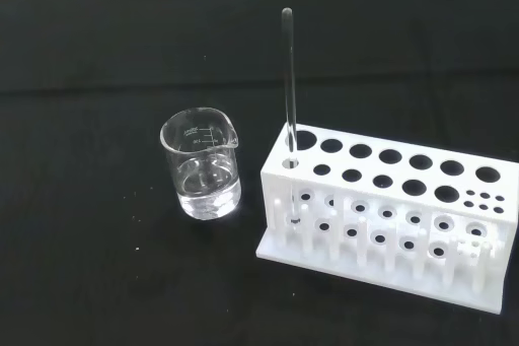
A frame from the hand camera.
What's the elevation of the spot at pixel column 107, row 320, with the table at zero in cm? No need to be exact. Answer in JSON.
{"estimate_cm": 0}
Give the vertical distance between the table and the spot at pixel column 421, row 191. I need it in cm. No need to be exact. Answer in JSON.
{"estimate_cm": 7}
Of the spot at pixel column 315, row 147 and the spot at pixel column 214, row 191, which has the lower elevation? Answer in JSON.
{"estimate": "spot at pixel column 214, row 191"}
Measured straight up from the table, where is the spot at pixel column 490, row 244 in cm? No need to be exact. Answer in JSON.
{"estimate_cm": 6}
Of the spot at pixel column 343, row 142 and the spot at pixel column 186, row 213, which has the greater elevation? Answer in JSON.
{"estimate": "spot at pixel column 343, row 142"}
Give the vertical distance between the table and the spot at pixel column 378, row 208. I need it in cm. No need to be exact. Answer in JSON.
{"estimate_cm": 6}
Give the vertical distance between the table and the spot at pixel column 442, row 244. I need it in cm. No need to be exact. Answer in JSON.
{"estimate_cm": 3}
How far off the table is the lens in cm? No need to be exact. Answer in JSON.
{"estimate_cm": 50}
